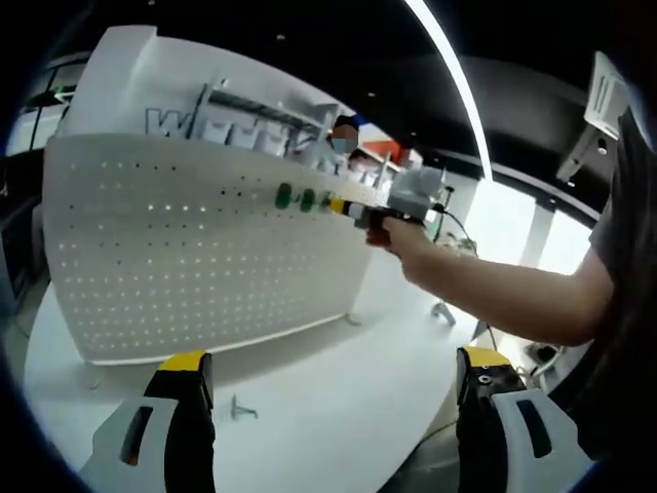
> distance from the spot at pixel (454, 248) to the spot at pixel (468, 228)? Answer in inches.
73
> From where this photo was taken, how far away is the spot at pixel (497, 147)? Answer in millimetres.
2855
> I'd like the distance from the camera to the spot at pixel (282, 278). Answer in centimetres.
41
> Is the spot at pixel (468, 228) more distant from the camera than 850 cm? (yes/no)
No.
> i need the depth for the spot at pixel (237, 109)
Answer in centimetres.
206
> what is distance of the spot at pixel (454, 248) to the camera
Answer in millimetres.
3267
